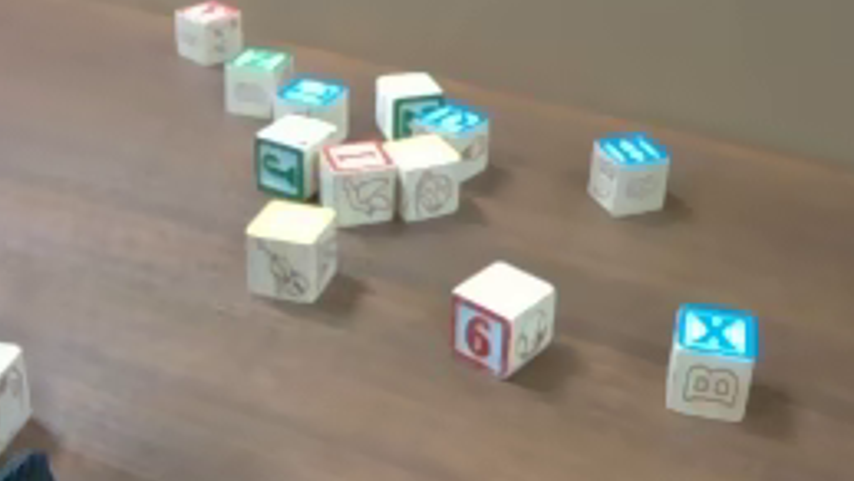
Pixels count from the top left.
The cube near (502,298) — depth? Tell me briefly.
That's 414 mm.
Please check if the cube near (502,298)'s width goes beyond 55 mm. Reply YES or NO.
NO.
